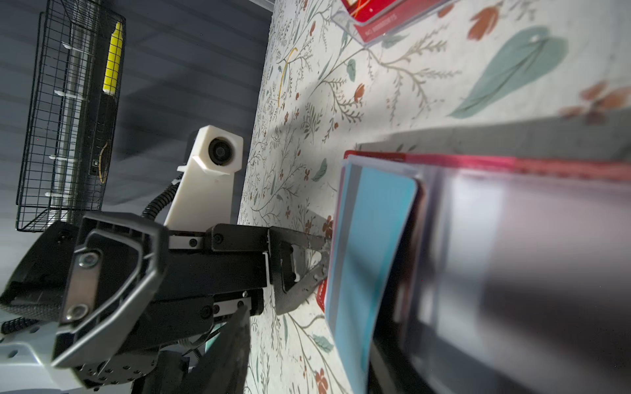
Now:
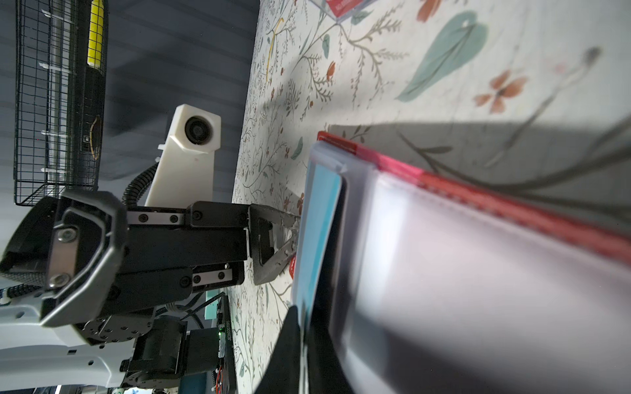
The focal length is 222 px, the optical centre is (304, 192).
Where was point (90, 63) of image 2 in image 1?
[105, 90]
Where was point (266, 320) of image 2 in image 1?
[284, 357]
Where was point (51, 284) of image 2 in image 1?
[68, 316]
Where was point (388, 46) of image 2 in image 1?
[432, 66]
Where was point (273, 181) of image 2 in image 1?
[290, 204]
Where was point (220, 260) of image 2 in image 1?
[239, 288]
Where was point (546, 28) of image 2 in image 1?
out of view
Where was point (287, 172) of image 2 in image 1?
[308, 194]
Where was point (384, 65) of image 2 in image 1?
[429, 84]
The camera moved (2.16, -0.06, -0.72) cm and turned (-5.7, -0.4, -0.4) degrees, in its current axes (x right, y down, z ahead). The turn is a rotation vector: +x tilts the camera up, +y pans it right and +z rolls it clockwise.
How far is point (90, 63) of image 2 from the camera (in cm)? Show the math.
In image 1: (105, 90)
Lens distortion: small, but non-square pixels can throw off triangulation
Estimated depth ≈ 37.1 cm
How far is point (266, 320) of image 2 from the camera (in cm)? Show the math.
In image 1: (284, 357)
Lens distortion: small, but non-square pixels can throw off triangulation
Estimated depth ≈ 22.6 cm
